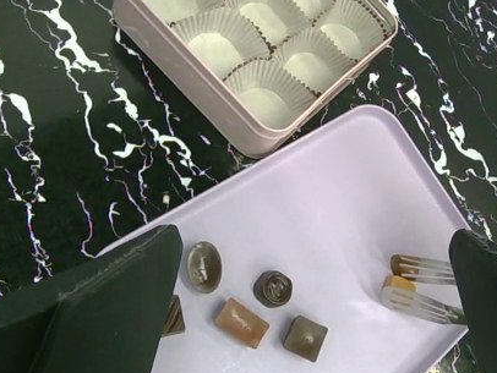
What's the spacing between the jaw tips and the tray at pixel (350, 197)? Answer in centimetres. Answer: 27.5 centimetres.
